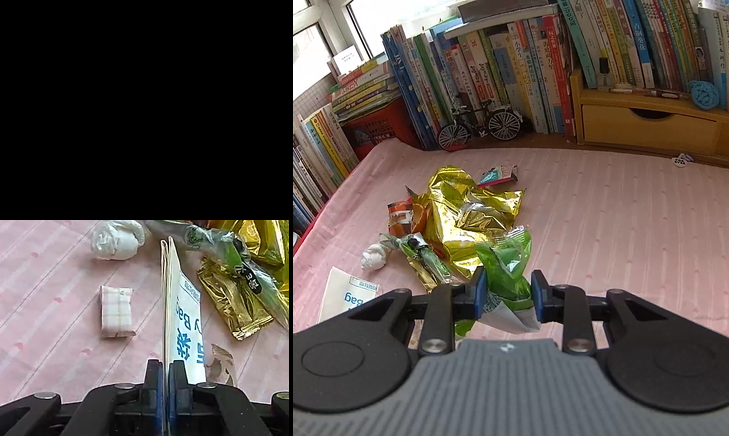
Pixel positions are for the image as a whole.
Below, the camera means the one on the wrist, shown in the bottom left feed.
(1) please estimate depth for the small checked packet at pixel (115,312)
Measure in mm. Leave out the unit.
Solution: 272
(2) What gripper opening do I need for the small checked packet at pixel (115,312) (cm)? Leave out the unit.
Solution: 2.3
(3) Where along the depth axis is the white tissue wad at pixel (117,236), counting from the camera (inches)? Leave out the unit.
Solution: 11.7
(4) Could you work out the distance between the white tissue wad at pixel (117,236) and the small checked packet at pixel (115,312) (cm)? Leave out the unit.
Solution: 6.5
